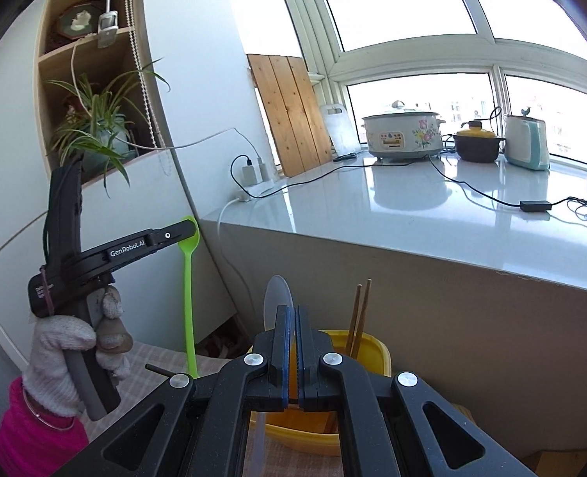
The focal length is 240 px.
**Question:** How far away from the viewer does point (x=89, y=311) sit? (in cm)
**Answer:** About 12.4 cm from the camera.

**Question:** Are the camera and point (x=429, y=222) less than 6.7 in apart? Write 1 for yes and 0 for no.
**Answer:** 0

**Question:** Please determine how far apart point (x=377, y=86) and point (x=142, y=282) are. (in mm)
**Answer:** ~1072 mm

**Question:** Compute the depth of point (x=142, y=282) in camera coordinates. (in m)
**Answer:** It's about 0.492 m away.

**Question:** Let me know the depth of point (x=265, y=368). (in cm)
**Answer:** Approximately 7.4 cm.

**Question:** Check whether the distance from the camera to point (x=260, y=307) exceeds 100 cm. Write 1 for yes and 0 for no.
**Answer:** 0

